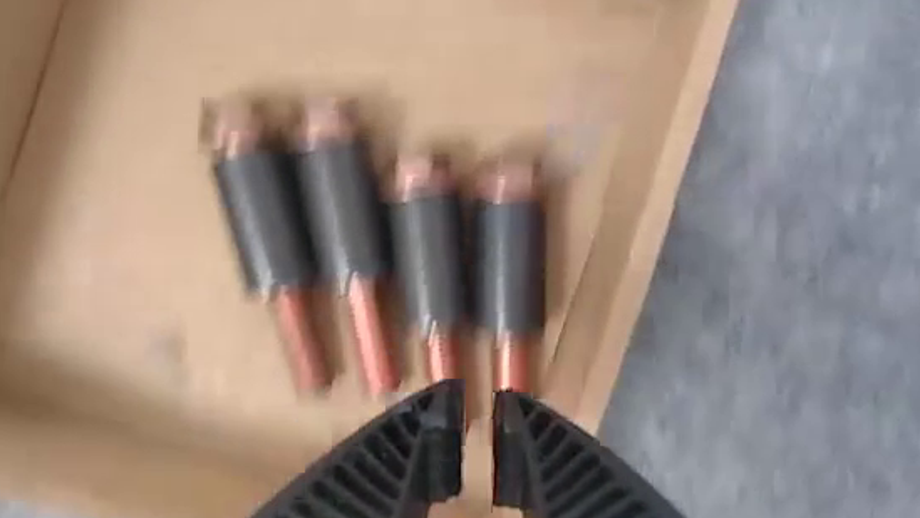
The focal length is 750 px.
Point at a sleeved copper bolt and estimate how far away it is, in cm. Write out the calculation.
Location: (510, 218)
Edge pixels: (475, 275), (543, 275)
Size in pixels = 543 - 475 = 68 px
Physical size ≈ 1.6 cm
Depth = focal length · physical size / size in pixels = 750 · 1.6 / 68 = 17.6 cm
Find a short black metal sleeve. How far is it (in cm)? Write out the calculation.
Location: (257, 183)
Edge pixels: (249, 154), (280, 286)
Size in pixels = √((280 - 249)² + (286 - 154)²) = 136 px
Physical size ≈ 3.0 cm
Depth = focal length · physical size / size in pixels = 750 · 3.0 / 136 = 16.5 cm
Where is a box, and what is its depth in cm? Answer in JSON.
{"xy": [558, 34], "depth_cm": 19.2}
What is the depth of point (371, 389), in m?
0.18
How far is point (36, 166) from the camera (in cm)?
18.3
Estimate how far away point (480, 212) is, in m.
0.18
